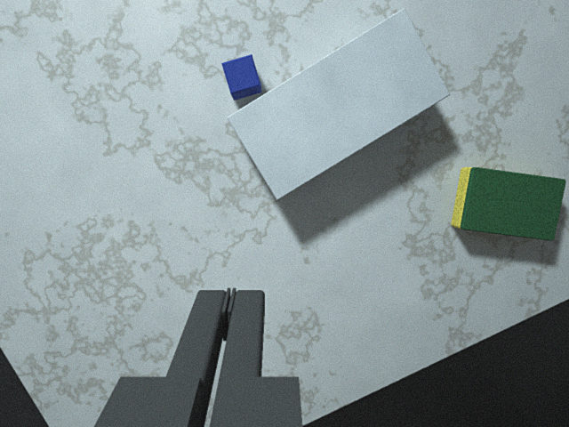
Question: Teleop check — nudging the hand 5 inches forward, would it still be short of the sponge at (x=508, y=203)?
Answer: Yes.

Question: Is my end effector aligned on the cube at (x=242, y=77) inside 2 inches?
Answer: No.

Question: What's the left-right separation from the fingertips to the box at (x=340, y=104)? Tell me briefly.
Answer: Roughly 3.1 inches right for the box at (x=340, y=104).

